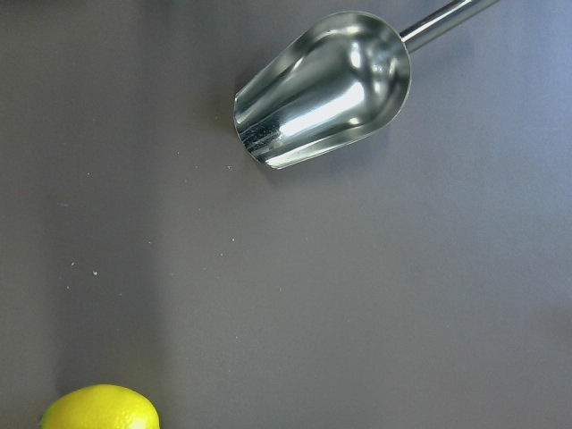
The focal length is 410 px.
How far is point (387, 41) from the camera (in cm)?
32.2
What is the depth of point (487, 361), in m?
0.394
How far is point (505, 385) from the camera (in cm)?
39.8
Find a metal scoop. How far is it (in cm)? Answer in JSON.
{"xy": [336, 85], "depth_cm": 33.6}
